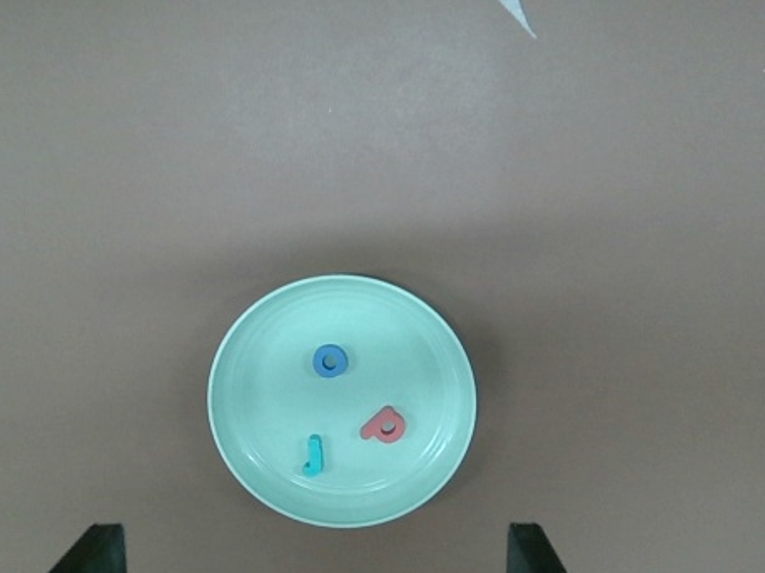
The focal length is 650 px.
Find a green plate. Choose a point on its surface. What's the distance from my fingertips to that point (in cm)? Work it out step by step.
Where the fingertips would meet: at (318, 537), depth: about 16.4 cm
Green plate: at (408, 365), depth: about 48.5 cm
Forward = object depth - fingertip depth = 48.5 - 16.4 = 32.1 cm
Right of the fingertips: about 4.7 cm
Down from the fingertips: about -0.8 cm
Total distance = sqrt(forward^2 + right^2 + down^2) = sqrt(32.1^2 + 4.7^2 + (-0.8)^2) = 32.5 cm
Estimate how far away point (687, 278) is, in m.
0.476
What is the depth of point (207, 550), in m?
0.527
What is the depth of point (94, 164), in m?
0.471
